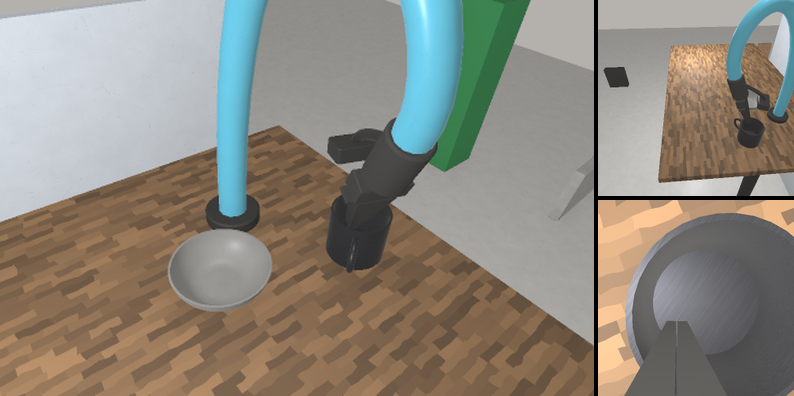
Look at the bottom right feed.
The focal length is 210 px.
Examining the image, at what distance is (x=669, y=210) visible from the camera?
0.544 ft

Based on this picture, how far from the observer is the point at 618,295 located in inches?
6.54

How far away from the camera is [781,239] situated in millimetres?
96

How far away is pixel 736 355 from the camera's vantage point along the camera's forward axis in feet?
0.51

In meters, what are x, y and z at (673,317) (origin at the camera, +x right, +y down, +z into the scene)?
(-0.019, 0.016, 0.167)

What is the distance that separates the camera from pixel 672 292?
6.53 inches

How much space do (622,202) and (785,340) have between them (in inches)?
6.08

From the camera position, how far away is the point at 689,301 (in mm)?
167

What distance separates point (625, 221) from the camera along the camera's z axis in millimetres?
163

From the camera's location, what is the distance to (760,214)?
172 millimetres

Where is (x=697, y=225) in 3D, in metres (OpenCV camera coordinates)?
(0.000, -0.032, 0.091)

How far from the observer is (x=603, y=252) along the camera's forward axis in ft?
0.54

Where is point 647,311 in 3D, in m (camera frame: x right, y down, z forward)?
(-0.032, 0.009, 0.136)
